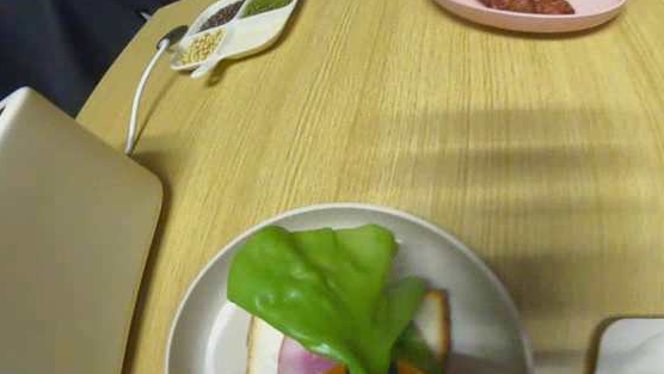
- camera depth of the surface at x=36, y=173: 7.4 in
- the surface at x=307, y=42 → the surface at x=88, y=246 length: 11.4 in
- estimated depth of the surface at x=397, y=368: 5.1 in
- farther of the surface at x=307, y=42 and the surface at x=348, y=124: the surface at x=307, y=42
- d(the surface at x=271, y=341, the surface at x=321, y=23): 13.7 in
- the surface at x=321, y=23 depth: 15.1 in
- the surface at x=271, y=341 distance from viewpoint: 7.5 in
